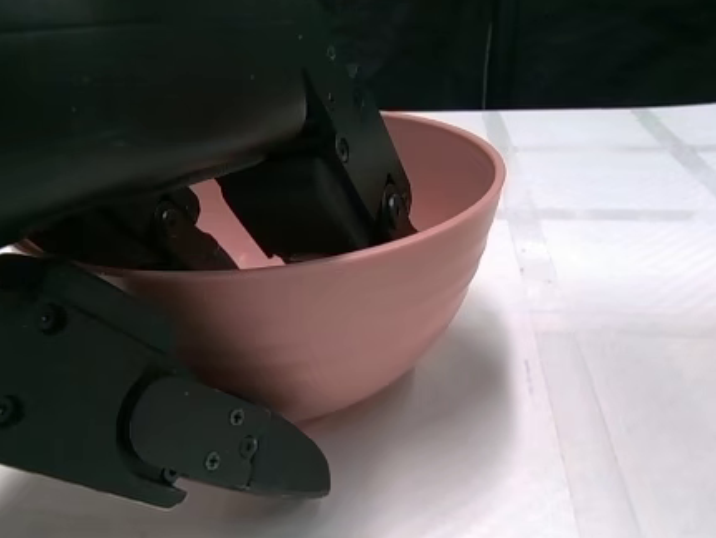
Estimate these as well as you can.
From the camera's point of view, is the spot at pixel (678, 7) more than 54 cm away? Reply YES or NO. YES
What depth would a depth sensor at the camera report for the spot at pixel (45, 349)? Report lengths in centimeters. 8.5
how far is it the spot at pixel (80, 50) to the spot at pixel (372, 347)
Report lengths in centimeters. 8.4
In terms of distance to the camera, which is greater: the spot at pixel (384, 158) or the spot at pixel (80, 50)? spot at pixel (384, 158)
